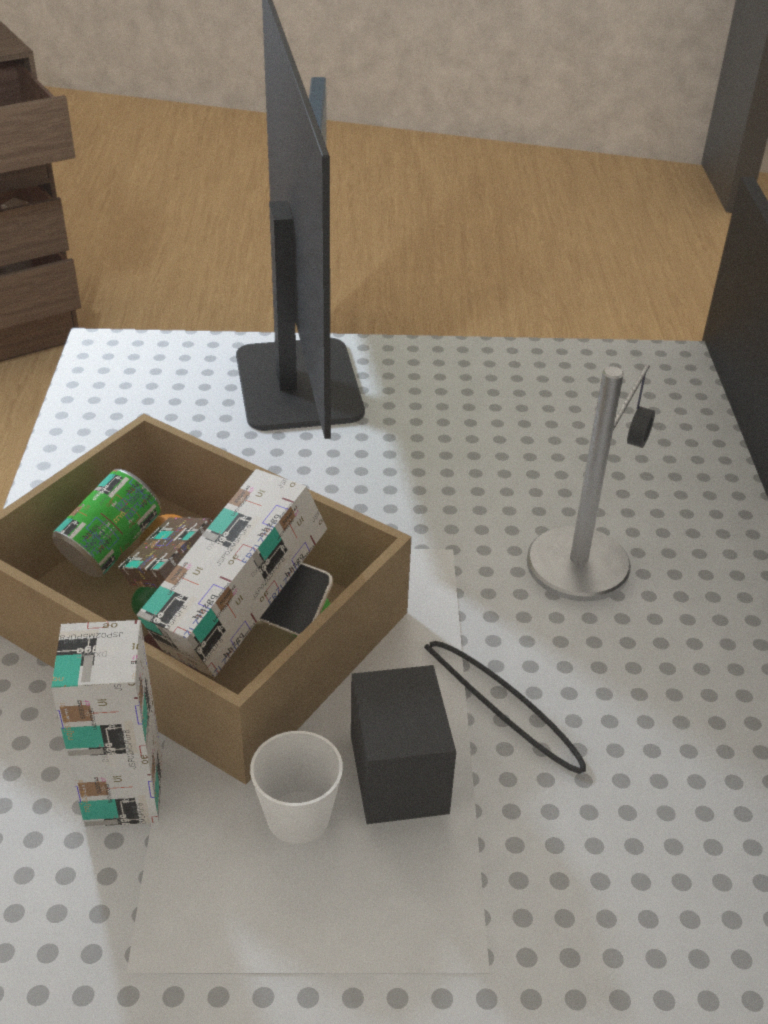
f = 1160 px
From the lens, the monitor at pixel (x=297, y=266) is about 1.54 m away.
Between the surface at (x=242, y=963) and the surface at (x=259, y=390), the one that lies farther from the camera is the surface at (x=259, y=390).
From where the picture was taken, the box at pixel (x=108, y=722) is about 1.03 m away.
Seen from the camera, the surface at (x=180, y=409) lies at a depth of 1.67 m.
